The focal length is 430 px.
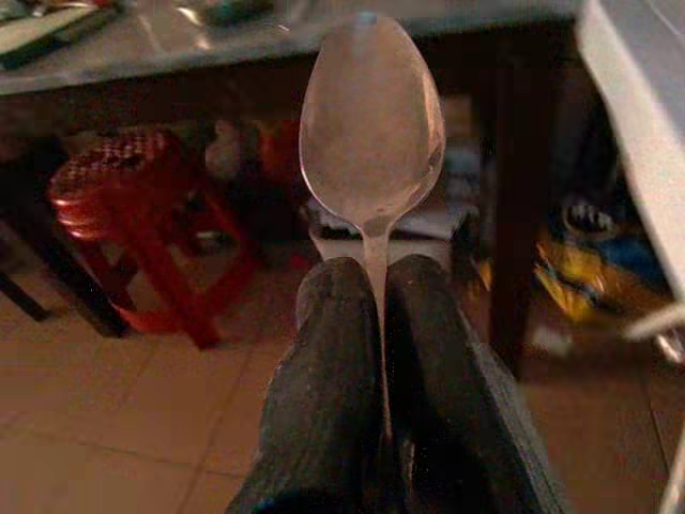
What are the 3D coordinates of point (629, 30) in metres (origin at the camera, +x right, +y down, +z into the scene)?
(0.191, -0.146, 0.285)

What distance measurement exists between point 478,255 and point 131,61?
0.714 m

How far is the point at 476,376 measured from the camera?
0.061 metres

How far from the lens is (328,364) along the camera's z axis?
6.3 cm

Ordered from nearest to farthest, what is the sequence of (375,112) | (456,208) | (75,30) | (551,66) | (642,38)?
1. (375,112)
2. (642,38)
3. (551,66)
4. (75,30)
5. (456,208)

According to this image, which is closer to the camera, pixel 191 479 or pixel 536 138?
pixel 536 138

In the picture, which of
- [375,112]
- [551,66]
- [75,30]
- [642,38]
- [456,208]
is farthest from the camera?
[456,208]

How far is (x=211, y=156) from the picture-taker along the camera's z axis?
1098mm

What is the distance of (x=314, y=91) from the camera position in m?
0.127

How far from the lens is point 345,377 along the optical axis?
0.200ft

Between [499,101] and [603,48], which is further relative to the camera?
[499,101]

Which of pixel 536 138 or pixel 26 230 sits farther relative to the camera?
pixel 26 230

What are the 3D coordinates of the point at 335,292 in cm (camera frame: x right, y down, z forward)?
(-0.1, 0.8, 7.9)

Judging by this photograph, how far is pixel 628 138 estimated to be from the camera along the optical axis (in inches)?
10.20

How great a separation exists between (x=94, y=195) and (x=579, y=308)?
3.011 ft

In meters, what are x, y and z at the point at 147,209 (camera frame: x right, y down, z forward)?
(-0.385, -0.082, 0.851)

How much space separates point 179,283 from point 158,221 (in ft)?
0.460

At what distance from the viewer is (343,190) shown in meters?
0.121

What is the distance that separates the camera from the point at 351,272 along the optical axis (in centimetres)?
8.6

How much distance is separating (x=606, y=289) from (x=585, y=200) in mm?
195

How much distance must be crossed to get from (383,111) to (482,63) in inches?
13.86

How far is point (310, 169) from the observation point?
125mm

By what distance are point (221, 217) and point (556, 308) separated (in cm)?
77.7
